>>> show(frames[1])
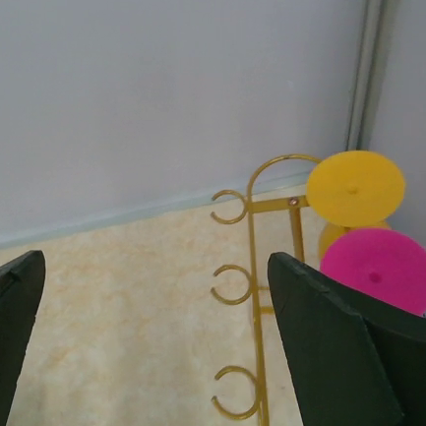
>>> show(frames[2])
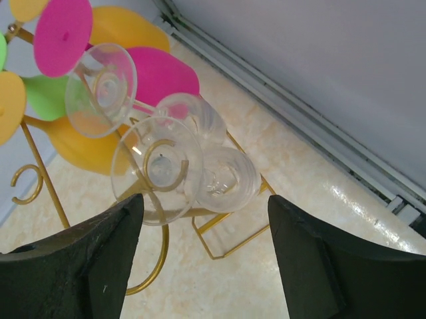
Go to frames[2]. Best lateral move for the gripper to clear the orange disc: right.
